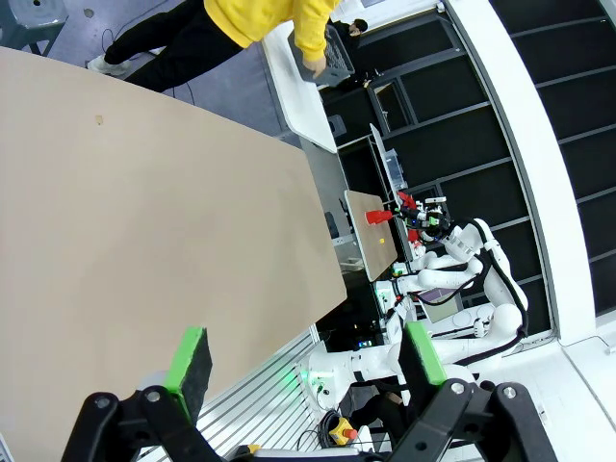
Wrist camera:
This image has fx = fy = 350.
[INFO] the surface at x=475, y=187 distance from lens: 411cm
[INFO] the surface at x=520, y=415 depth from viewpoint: 8cm
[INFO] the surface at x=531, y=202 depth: 371cm
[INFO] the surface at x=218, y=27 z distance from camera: 105cm
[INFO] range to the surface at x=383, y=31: 418cm
